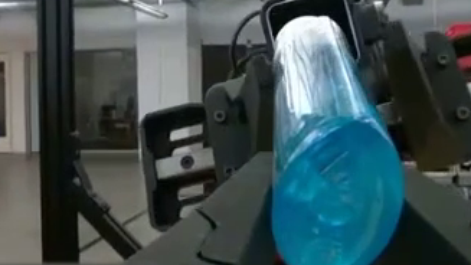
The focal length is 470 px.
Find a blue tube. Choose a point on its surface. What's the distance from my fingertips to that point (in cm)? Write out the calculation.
Where the fingertips would meet: at (320, 169), depth ≈ 10.9 cm
Blue tube: at (337, 186), depth ≈ 7.5 cm
Forward = object depth - fingertip depth = 7.5 - 10.9 = -3.4 cm
Right of the fingertips ≈ 0.0 cm
Down from the fingertips ≈ -0.3 cm
Total distance = √(forward² + right² + down²) = √((-3.4)² + 0.0² + (-0.3)²) = 3.4 cm
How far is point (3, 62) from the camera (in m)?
4.75
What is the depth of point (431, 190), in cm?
8.2
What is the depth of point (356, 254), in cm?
7.6
